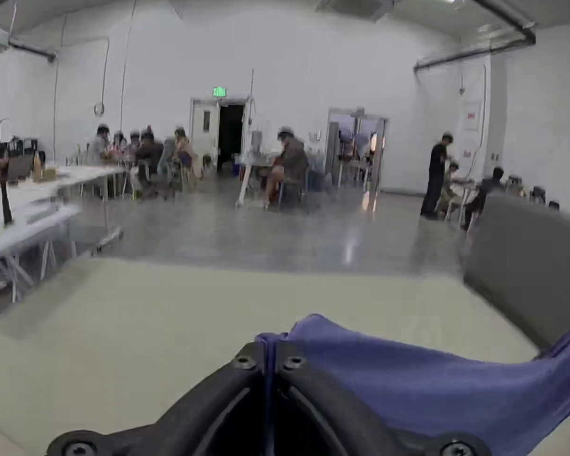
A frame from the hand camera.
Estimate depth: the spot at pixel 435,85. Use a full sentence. From the viewpoint of this photo, the spot at pixel 435,85 is 630.3 cm away.
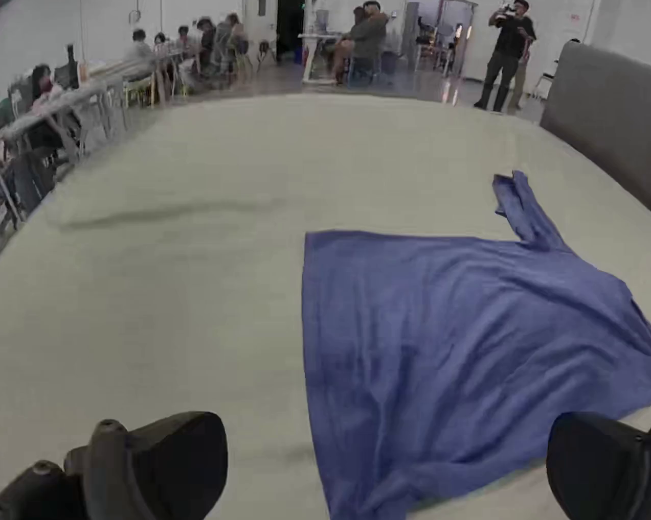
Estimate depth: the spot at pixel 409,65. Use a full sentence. From the viewpoint of this photo, the spot at pixel 409,65 is 564.4 cm away.
